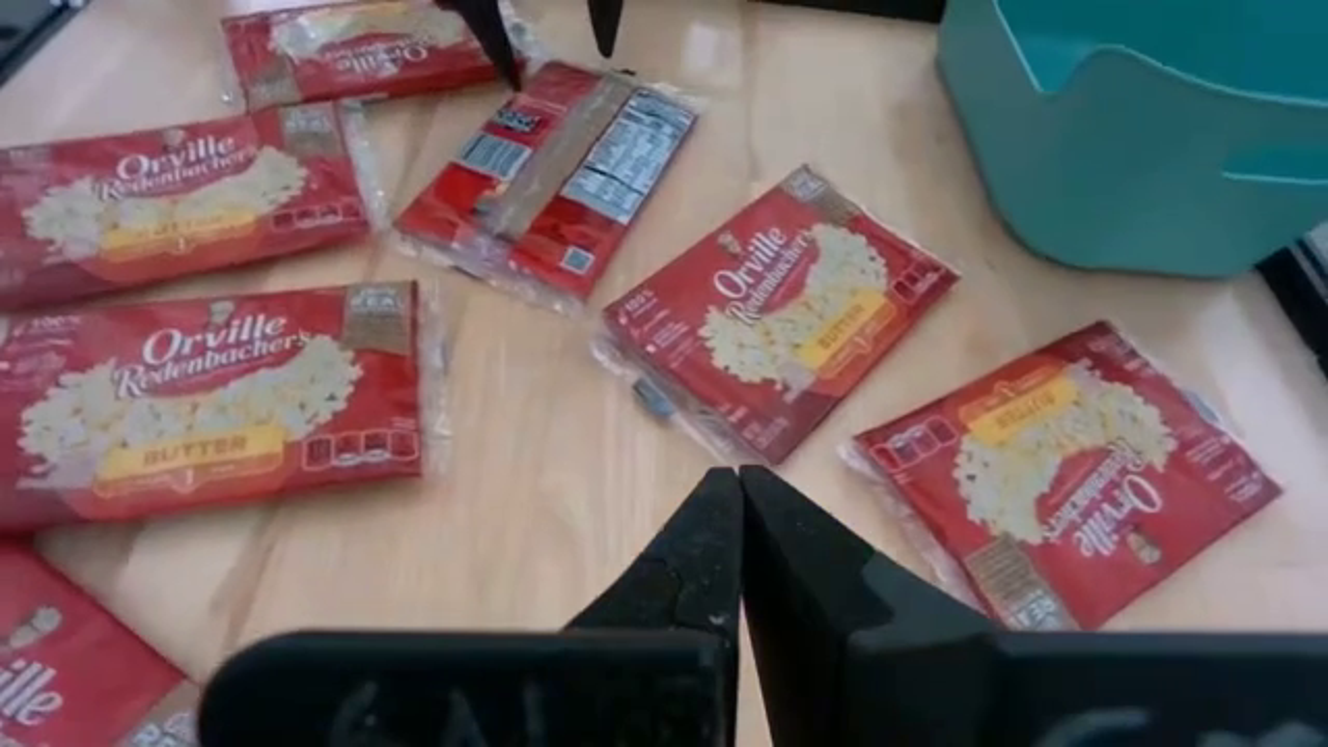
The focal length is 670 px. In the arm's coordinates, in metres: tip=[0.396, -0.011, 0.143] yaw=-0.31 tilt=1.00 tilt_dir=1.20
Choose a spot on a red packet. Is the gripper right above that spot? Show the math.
Red packet: at (237, 397)
Where the gripper would land: (662, 680)
Error right in the image ≈ -0.168 m
Error up in the image ≈ 0.097 m
Image right, in the arm's axes = (cos(yaw), sin(yaw)) = (cos(-0.31), sin(-0.31)) = (0.952, -0.305)
Image up, in the arm's axes = (-sin(yaw), cos(yaw)) = (0.305, 0.952)
Move = error right · image right + error up · image up = -0.168 · (0.952, -0.305) + 0.097 · (0.305, 0.952) = (-0.130, 0.144) m
New position = tip + move = (0.396, -0.011) + (-0.130, 0.144) = (0.266, 0.133) m
Distance to move = √((-0.130)² + 0.144²) = 0.194 m
Lined up (within 0.02 m)? 0.194 ≥ 0.02, so no
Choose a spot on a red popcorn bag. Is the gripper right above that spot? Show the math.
Red popcorn bag: at (523, 214)
Where the gripper would land: (662, 680)
Error right in the image ≈ -0.072 m
Error up in the image ≈ 0.215 m
Image right, in the arm's axes = (cos(yaw), sin(yaw)) = (cos(-0.31), sin(-0.31)) = (0.952, -0.305)
Image up, in the arm's axes = (-sin(yaw), cos(yaw)) = (0.305, 0.952)
Move = error right · image right + error up · image up = -0.072 · (0.952, -0.305) + 0.215 · (0.305, 0.952) = (-0.003, 0.227) m
New position = tip + move = (0.396, -0.011) + (-0.003, 0.227) = (0.393, 0.216) m
Distance to move = √((-0.003)² + 0.227²) = 0.227 m
Lined up (within 0.02 m)? 0.227 ≥ 0.02, so no
